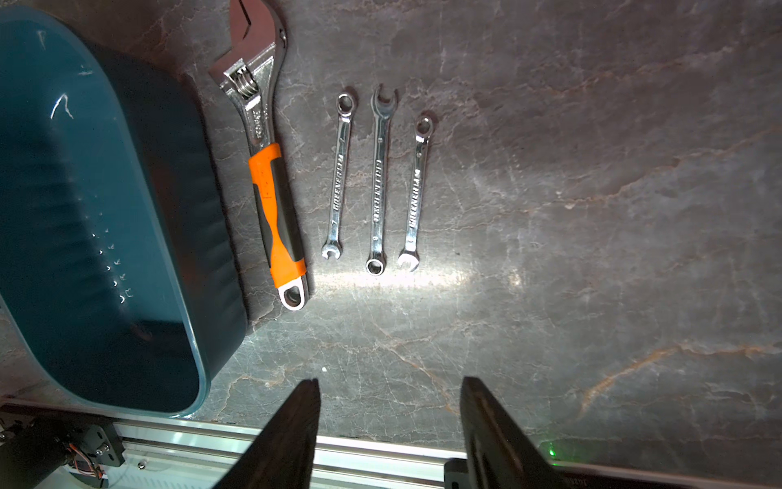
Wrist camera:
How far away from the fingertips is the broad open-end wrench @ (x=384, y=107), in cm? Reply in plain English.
The Euclidean distance from the gripper fingertips to the broad open-end wrench @ (x=384, y=107) is 15.0cm.
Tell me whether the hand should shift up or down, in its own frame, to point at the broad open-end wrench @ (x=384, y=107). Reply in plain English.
In the gripper's own frame, pointing straight at the broad open-end wrench @ (x=384, y=107) requires the gripper to move up.
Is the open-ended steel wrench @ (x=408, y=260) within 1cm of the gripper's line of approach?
No.
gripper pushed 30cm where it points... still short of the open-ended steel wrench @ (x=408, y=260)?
No.
